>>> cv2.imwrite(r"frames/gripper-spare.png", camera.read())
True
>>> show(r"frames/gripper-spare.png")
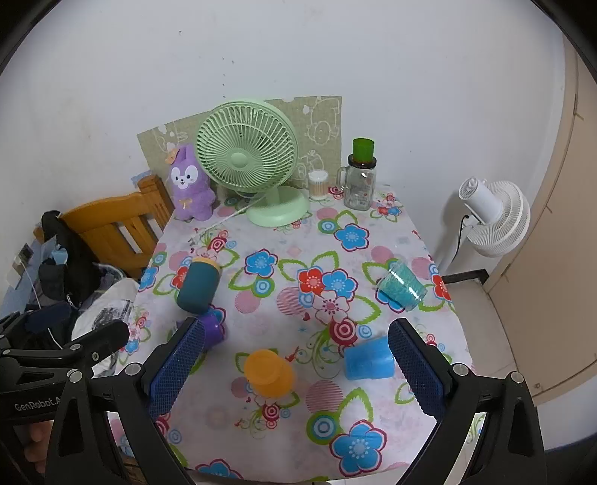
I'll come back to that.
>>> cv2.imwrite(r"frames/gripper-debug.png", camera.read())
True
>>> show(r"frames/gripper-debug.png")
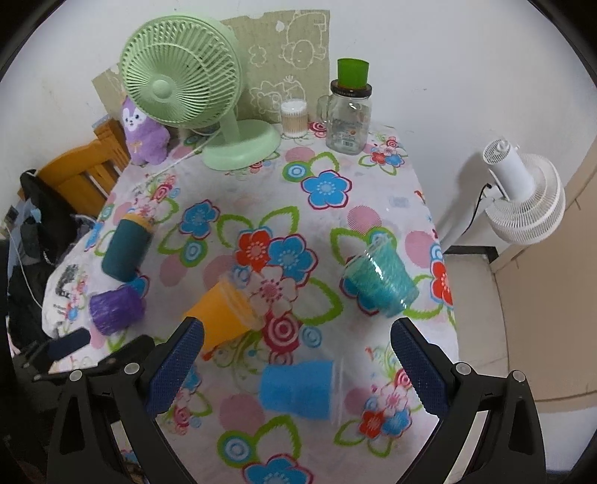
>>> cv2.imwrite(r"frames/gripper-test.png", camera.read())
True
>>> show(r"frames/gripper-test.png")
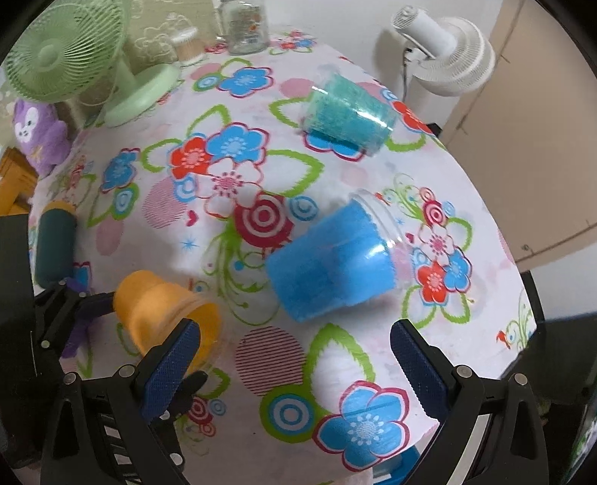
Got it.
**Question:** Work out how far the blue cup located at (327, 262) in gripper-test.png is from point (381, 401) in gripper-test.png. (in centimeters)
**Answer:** 13.5cm

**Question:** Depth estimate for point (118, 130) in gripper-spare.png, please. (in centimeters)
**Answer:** 49.5cm

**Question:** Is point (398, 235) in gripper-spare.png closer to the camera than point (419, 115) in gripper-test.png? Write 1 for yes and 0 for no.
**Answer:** 1

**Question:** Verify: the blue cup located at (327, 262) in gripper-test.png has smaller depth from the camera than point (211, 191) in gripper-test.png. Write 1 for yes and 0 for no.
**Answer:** 1

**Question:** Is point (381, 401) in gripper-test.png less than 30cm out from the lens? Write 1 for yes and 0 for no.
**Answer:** 1

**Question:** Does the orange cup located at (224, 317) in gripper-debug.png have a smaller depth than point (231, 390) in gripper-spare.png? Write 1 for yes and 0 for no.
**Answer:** 1

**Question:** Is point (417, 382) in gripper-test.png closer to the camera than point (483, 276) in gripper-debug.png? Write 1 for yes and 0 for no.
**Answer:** 1

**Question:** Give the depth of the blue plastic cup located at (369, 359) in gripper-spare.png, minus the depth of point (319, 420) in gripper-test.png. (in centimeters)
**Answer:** 13.4cm

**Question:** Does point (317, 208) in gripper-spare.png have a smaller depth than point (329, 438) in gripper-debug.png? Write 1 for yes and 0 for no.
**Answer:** 0

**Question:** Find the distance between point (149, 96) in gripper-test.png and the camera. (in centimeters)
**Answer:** 28.3cm

